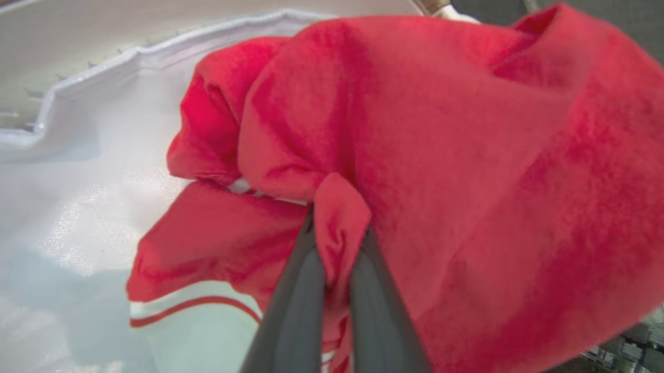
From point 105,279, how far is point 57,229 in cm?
3.9

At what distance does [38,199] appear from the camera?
123mm

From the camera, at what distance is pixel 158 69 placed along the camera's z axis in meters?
0.120

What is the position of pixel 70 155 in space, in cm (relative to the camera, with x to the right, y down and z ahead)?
(-13.0, -1.5, 12.2)

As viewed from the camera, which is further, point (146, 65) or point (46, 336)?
point (46, 336)

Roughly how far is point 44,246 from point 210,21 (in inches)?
5.83

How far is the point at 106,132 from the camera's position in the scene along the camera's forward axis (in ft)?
0.415

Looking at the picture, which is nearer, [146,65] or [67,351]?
[146,65]

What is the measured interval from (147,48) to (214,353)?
0.168 m

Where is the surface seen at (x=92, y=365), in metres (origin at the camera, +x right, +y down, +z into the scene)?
(-0.137, 0.103, 0.141)

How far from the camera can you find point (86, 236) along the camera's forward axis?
14.5cm

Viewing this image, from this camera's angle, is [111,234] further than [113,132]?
Yes

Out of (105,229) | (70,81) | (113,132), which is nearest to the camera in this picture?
(70,81)

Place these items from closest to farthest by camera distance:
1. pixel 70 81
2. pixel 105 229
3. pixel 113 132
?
pixel 70 81 → pixel 113 132 → pixel 105 229

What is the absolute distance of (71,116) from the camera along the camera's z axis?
0.346ft

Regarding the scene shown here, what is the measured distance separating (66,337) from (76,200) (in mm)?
80

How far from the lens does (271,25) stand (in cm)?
13.1

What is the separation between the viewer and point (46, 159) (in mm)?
116

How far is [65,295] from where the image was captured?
0.141 m

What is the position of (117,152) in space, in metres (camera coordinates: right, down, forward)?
(-0.119, -0.019, 0.140)

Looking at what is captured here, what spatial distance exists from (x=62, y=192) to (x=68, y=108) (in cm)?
5.5

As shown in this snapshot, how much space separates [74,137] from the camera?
4.54 inches

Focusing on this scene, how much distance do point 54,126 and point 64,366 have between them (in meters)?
0.136
